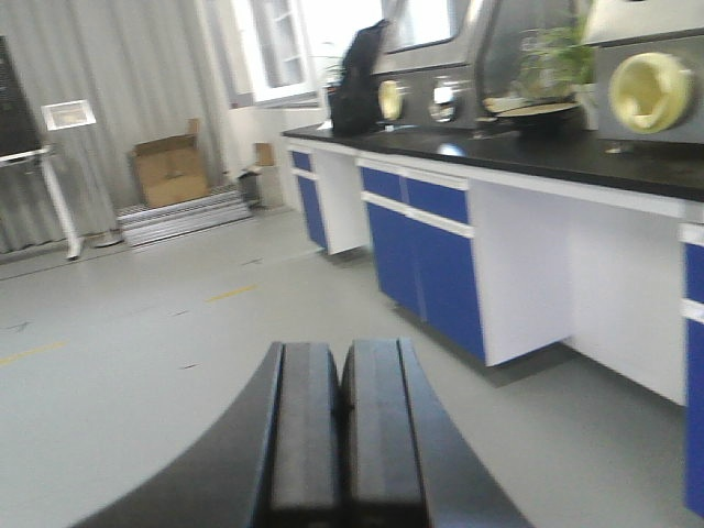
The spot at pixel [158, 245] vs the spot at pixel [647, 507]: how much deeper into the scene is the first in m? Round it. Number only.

2.9

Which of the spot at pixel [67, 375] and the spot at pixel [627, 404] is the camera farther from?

spot at pixel [67, 375]

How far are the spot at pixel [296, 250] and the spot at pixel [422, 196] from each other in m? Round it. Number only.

1.8

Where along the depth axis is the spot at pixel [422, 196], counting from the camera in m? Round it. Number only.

1.8

